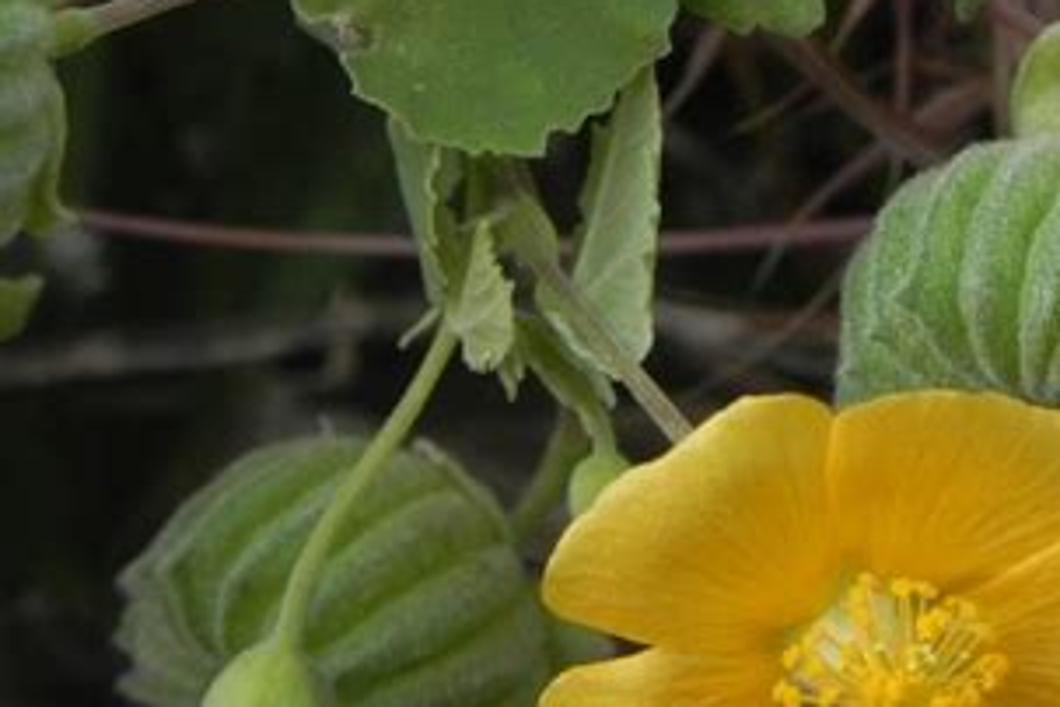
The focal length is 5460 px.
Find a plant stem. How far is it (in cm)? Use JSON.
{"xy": [358, 488], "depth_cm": 23.6}
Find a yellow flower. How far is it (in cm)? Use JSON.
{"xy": [862, 659], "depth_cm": 22.3}
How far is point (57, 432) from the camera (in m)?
0.33
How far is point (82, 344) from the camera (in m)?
0.33
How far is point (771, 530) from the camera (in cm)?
21.7
